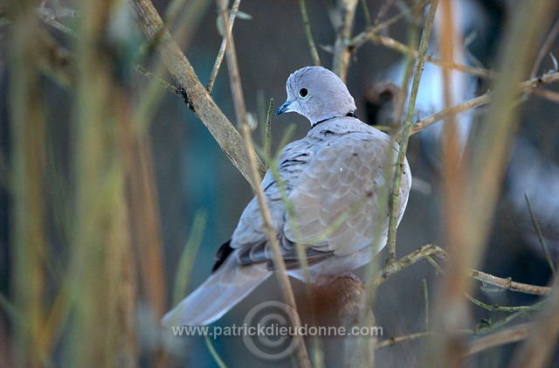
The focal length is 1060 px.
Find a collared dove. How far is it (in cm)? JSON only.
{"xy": [314, 199], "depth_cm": 77.6}
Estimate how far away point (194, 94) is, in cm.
78.4
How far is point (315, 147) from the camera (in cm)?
83.3
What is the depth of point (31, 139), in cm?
47.6
